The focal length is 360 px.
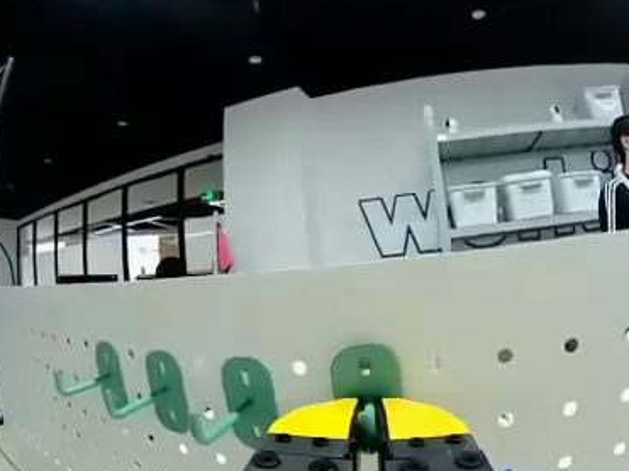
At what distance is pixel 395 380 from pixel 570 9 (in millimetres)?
2816

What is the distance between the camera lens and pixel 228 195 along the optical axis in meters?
2.871

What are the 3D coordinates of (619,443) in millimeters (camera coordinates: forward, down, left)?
(86, 87, -119)

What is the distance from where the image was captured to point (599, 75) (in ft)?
6.678

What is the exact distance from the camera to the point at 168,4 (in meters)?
1.804

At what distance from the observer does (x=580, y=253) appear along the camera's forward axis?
0.332 feet

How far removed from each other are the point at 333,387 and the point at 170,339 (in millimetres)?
85

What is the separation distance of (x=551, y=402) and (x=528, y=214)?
1994 millimetres

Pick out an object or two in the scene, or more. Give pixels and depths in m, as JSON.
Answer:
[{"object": "pegboard", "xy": [597, 356], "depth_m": 0.095}]

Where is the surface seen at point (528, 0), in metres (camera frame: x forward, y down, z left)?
(1.694, -1.588, -1.363)

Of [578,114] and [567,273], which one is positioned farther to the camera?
[578,114]

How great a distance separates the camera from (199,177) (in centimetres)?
376.0

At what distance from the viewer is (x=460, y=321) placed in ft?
0.378

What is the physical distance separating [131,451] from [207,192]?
3722 millimetres

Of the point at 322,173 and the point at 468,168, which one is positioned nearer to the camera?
the point at 468,168

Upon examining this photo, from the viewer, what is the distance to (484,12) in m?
1.892

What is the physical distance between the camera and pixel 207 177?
371.7 centimetres

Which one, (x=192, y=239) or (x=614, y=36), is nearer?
(x=614, y=36)
